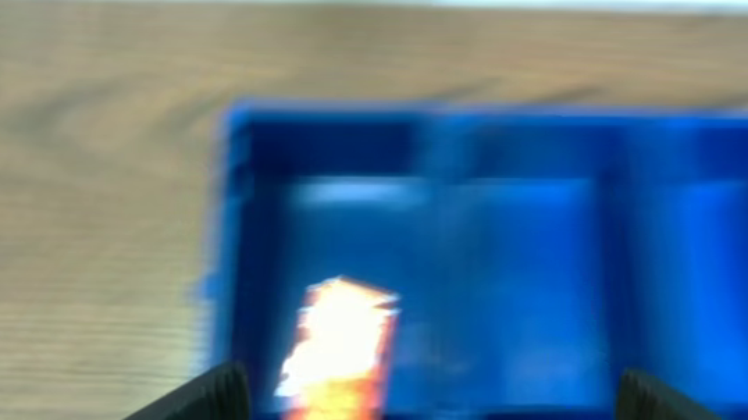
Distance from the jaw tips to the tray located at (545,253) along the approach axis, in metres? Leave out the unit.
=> 0.181
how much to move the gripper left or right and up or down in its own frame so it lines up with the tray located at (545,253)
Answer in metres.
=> right: 0.066; down: 0.068
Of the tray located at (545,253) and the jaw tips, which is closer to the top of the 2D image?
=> the tray located at (545,253)
